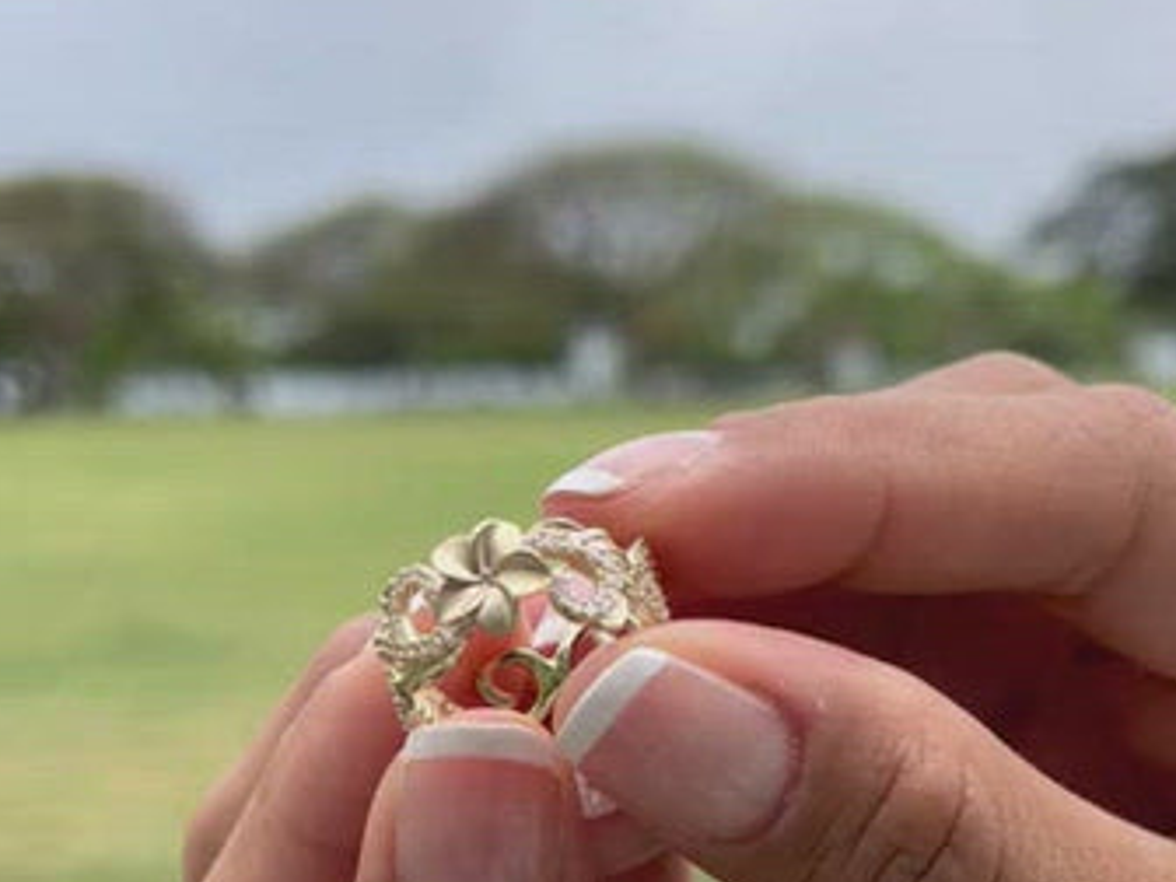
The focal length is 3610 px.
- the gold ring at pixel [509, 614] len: 21mm.
